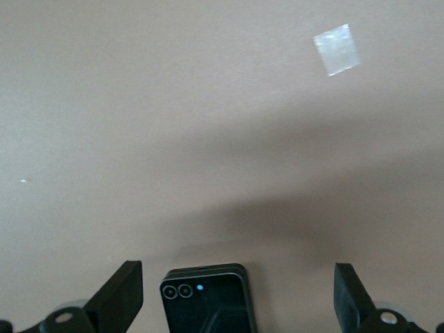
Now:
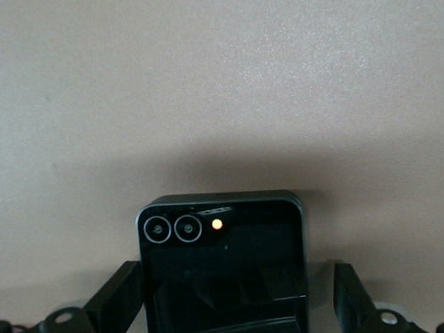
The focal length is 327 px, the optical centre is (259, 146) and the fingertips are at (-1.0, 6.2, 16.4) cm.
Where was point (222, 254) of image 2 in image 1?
[204, 302]
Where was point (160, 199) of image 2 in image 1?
[169, 273]
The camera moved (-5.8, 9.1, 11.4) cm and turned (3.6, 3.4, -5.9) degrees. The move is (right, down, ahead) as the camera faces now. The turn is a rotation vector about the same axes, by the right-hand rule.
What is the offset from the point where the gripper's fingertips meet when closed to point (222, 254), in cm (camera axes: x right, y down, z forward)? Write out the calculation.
Match in image 1: (204, 302)
Lens distortion: small
Without the rotation = (204, 302) rotated by (-3.6, -3.4, 5.9) degrees = (164, 322)
Parallax in y = 322 − 254 = 68 px
Pixels from centre = 322 − 146 = 176 px
Depth = (focal length × move down − pixels from centre × move ahead) ÷ parallax = (327 × 9.1 − 176 × 11.4) ÷ 68 = (2975.7 − 2006.4) ÷ 68 = 969.3 ÷ 68 = 14.3 cm
Right of the camera = (x − centre x) × depth ÷ focal length = (222 − 259) × 14.3 ÷ 327 = -1.6 cm
Down from the camera = (y − centre y) × depth ÷ focal length = (254 − 146) × 14.3 ÷ 327 = 4.7 cm
From the fingertips = (right, down, depth) − fingertips = (-1.6, 4.7, 14.3) − (-1.0, 6.2, 16.4) = (-0.6, -1.5, -2.1) cm
Would closing now pinch that exact spot? maybe
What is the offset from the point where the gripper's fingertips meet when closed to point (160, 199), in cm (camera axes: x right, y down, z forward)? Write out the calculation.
Match in image 1: (169, 273)
Lens distortion: small
Without the rotation = (169, 273) rotated by (-3.6, -3.4, 5.9) degrees = (131, 289)
Parallax in y = 289 − 199 = 90 px
Pixels from centre = 289 − 146 = 143 px
Depth = (focal length × move down − pixels from centre × move ahead) ÷ parallax = (327 × 9.1 − 143 × 11.4) ÷ 90 = (2975.7 − 1630.2) ÷ 90 = 1345.5 ÷ 90 = 14.9 cm
Right of the camera = (x − centre x) × depth ÷ focal length = (160 − 259) × 14.9 ÷ 327 = -4.5 cm
Down from the camera = (y − centre y) × depth ÷ focal length = (199 − 146) × 14.9 ÷ 327 = 2.4 cm
From the fingertips = (right, down, depth) − fingertips = (-4.5, 2.4, 14.9) − (-1.0, 6.2, 16.4) = (-3.5, -3.8, -1.5) cm
Would closing now pinch that exact spot? no
